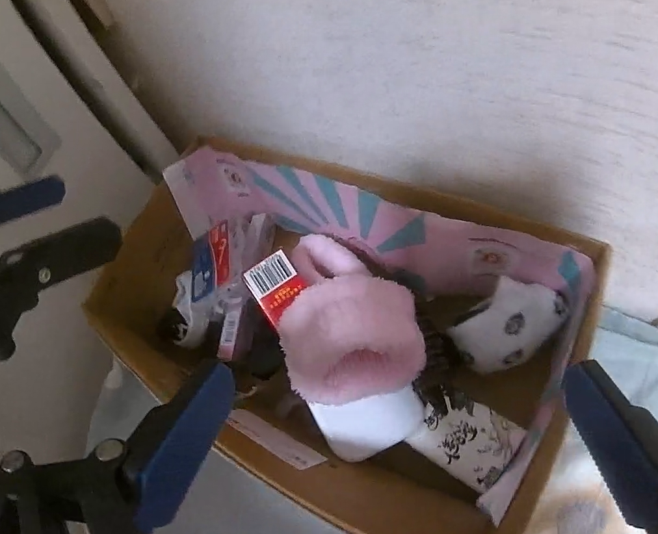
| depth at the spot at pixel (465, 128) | 20 centimetres |
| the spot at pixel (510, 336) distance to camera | 22 centimetres |
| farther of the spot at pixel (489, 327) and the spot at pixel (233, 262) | the spot at pixel (233, 262) |
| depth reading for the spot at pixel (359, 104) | 23 centimetres |
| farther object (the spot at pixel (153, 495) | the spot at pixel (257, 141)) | the spot at pixel (257, 141) |
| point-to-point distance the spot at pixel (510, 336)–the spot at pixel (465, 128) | 13 centimetres |
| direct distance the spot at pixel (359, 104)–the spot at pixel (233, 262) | 16 centimetres |
